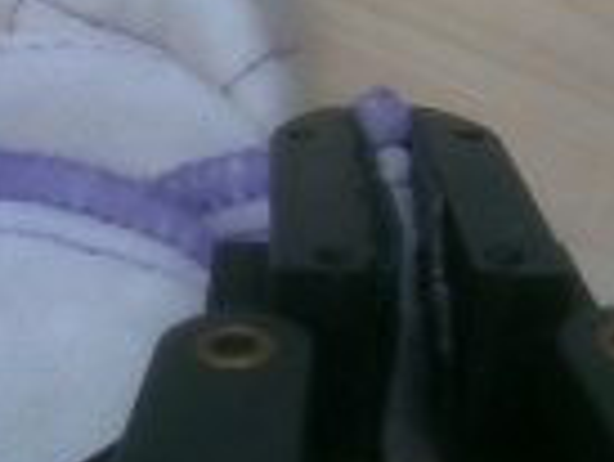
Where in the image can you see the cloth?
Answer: (11, 74)
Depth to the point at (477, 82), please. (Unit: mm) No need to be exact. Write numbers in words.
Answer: one hundred eighty-five millimetres
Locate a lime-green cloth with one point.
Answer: can't see any lime-green cloth
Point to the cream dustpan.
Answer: not in this picture
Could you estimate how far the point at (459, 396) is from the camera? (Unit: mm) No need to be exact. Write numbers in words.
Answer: seventy-nine millimetres
